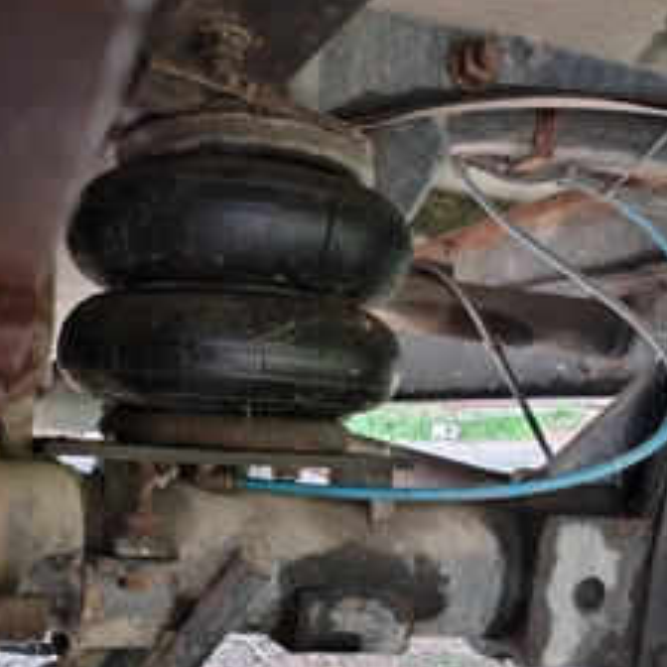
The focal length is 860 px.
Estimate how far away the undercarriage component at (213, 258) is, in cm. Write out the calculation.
Opposite edges: (67, 247), (410, 247)
Physical size ≈ 17.1 cm
Size in pixels = 410 - 67 = 343 px
Distance = focal length × physical size / size in pixels = 860 × 17.1 / 343 = 42.9 cm
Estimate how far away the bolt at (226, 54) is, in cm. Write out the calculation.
Opposite edges: (226, 21), (226, 85)
Physical size ≈ 2.8 cm
Size in pixels = 85 - 21 = 64 px
Distance = focal length × physical size / size in pixels = 860 × 2.8 / 64 = 37.6 cm
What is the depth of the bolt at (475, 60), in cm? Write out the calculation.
Opposite edges: (446, 63), (502, 63)
Physical size ≈ 3.3 cm
Size in pixels = 502 - 446 = 56 px
Distance = focal length × physical size / size in pixels = 860 × 3.3 / 56 = 50.7 cm
